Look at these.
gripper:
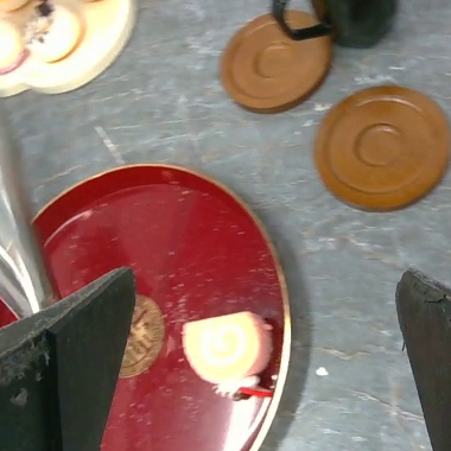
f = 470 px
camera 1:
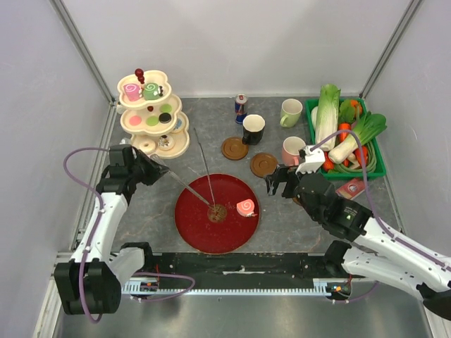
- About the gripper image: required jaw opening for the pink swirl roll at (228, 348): 2.4 inches
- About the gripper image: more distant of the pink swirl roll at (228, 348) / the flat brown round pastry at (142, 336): the flat brown round pastry
